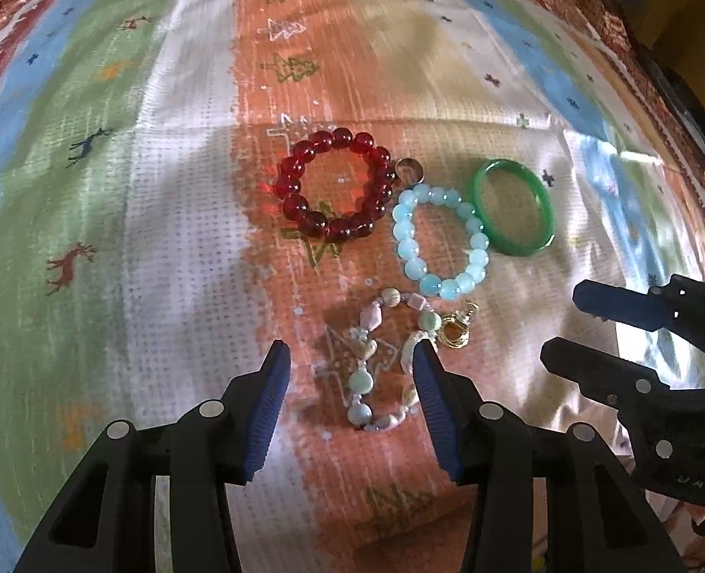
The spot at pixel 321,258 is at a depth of sixteen centimetres.
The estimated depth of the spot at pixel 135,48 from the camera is seventeen centimetres.
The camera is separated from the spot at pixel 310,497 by thirteen centimetres.
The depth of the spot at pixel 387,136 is nineteen centimetres.
